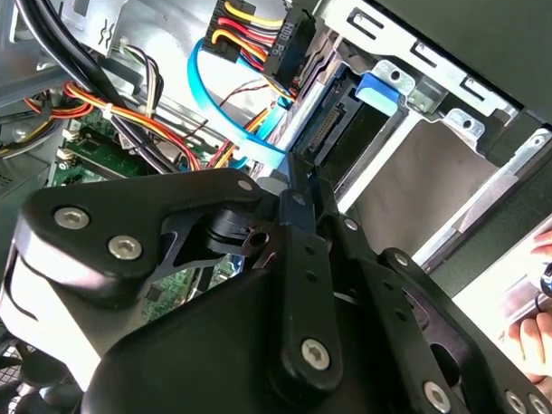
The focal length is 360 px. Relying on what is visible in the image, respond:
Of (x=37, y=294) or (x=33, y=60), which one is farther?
(x=33, y=60)

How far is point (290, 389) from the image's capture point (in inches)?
2.40

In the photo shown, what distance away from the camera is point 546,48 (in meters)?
0.111

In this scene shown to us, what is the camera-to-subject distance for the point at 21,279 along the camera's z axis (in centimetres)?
7.3

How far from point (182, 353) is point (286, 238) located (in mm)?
41

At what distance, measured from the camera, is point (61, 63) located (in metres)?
0.186

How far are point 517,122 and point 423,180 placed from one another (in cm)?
10.2

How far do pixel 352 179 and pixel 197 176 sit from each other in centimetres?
8.2

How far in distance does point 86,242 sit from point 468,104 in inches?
5.41

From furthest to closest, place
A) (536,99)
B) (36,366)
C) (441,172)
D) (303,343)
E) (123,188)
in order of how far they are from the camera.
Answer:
(36,366)
(441,172)
(536,99)
(123,188)
(303,343)

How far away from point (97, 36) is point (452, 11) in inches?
8.29

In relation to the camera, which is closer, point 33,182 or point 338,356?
point 338,356

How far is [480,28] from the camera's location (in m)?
0.110

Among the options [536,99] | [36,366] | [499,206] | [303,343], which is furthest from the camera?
[36,366]

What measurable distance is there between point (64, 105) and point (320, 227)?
0.245 meters

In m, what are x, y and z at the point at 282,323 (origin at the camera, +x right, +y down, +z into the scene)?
(0.001, 0.022, 0.069)

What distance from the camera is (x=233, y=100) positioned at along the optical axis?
0.981 ft

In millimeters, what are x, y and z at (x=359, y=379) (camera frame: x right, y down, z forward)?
(17, 35, 73)

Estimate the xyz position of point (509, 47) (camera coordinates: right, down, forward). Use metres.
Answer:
(0.074, -0.051, 0.112)

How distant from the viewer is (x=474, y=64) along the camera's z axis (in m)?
0.115

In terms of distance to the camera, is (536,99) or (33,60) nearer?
(536,99)

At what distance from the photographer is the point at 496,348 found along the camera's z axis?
0.094m

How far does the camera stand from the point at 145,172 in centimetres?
30.0
